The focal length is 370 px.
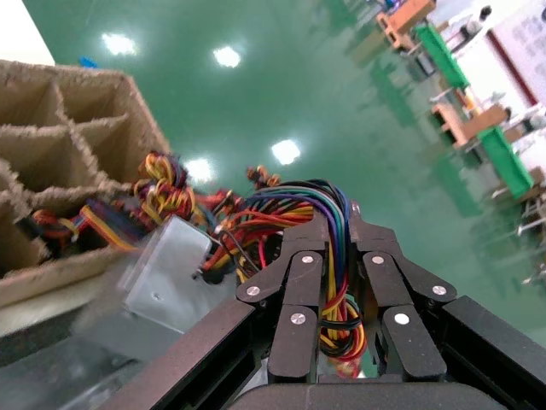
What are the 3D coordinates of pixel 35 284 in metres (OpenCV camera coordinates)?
(-0.232, 0.078, 0.388)

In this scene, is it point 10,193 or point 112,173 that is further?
point 112,173

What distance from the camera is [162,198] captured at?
46.2 cm

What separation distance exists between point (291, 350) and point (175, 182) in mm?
445

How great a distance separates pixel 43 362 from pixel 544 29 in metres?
6.117

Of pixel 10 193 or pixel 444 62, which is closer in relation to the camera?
pixel 10 193

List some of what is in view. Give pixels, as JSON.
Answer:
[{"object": "power supply", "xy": [165, 272]}]

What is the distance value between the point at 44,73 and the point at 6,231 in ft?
0.662

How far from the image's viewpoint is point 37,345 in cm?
46.2

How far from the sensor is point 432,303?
0.093 meters

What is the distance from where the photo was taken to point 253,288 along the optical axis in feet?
0.340

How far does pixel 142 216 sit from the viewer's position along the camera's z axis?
416 mm

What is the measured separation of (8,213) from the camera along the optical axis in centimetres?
42.7

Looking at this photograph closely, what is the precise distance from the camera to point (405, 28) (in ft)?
14.660

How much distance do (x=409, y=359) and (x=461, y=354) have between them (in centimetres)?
2.3

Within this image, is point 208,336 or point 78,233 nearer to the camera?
point 208,336

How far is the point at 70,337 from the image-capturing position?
0.494 meters

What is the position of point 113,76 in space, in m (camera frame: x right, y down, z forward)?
(-0.224, -0.183, 0.554)
